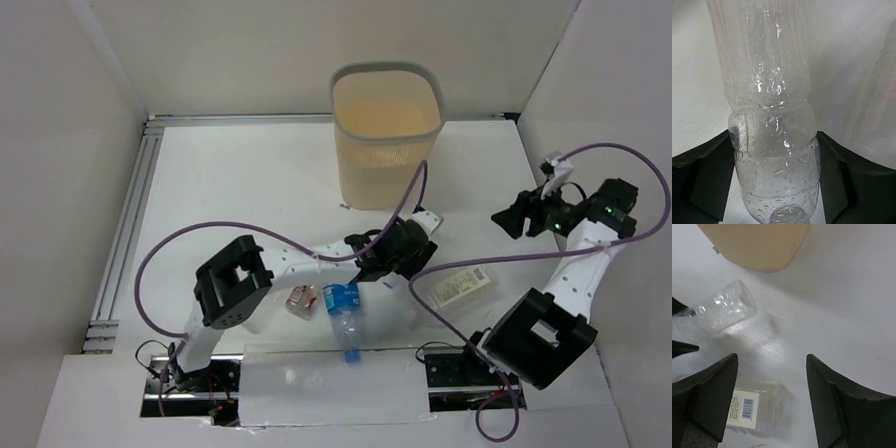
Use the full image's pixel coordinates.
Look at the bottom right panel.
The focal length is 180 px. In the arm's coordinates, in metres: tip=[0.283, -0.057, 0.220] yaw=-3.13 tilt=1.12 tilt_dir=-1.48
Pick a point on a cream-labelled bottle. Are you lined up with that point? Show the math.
Cream-labelled bottle: pixel (748, 408)
Where the gripper would land, going straight down: (793, 370)
Offset right in the picture ≈ -0.060 m
Offset up in the picture ≈ -0.060 m
Picture right, in the arm's axes = (cos(yaw), sin(yaw)) = (cos(-3.13), sin(-3.13)) = (-1.000, -0.012)
Picture up, in the arm's axes = (-sin(yaw), cos(yaw)) = (0.012, -1.000)
Move = offset right × picture right + offset up × picture up = -0.060 × (-1.000, -0.012) + (-0.060) × (0.012, -1.000) = (0.059, 0.061) m
Goal = tip + move = (0.283, -0.057) + (0.059, 0.061) = (0.342, 0.004) m
Length of the move = √(0.059² + 0.061²) = 0.085 m
Lined up (within 0.02 m)? 0.085 ≥ 0.02, so no
